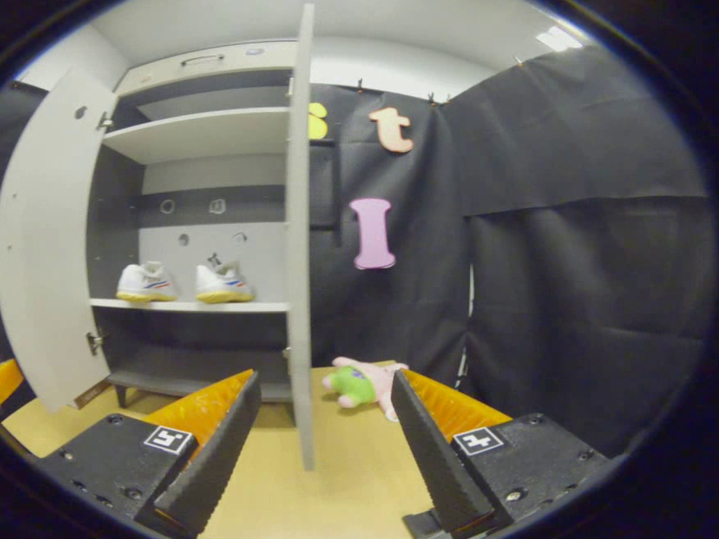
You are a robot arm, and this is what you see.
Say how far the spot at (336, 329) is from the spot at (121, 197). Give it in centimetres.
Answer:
It comes to 91 centimetres.
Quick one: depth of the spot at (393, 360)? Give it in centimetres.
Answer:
I'd estimate 106 centimetres.
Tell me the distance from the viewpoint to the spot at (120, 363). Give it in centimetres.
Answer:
It's about 40 centimetres away.
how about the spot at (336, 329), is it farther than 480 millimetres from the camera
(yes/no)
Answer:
yes
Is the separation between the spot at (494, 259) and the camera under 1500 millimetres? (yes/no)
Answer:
yes
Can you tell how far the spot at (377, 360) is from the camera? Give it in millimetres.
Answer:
Looks like 1041 millimetres.
